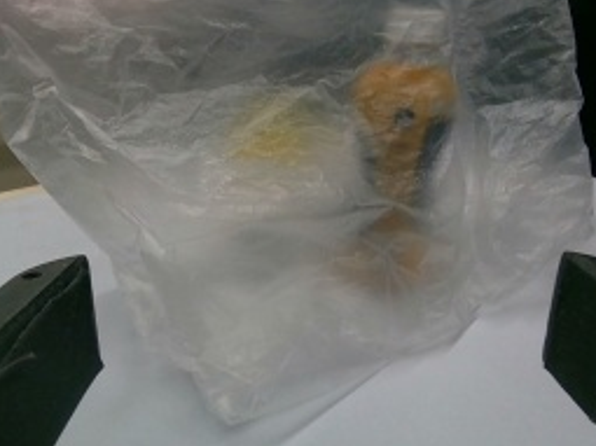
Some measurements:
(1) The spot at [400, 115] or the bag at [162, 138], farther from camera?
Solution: the spot at [400, 115]
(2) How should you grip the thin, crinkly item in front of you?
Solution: Gently, pinching a loose fold
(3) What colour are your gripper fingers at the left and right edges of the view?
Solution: Black or very dark grey
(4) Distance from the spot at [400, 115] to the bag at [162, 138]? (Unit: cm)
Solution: ~13.0 cm
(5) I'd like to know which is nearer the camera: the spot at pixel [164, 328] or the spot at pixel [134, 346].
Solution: the spot at pixel [164, 328]
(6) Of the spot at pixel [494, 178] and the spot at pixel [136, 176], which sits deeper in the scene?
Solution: the spot at pixel [494, 178]
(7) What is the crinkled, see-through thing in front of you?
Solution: It is a cloudy, translucent plastic bag with some items in or behind it.
